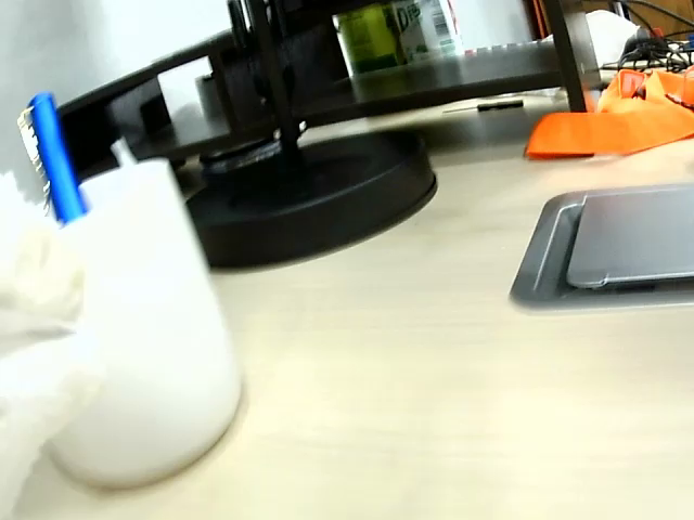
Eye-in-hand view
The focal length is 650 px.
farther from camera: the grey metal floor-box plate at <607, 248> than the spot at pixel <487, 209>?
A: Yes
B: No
B: No
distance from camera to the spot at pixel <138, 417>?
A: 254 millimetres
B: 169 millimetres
B: 169 millimetres
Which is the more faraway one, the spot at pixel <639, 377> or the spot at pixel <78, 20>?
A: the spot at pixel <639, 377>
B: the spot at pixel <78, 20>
B: the spot at pixel <78, 20>
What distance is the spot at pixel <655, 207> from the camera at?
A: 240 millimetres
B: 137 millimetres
A: 240 millimetres
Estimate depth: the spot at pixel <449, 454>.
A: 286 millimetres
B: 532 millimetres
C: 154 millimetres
C: 154 millimetres
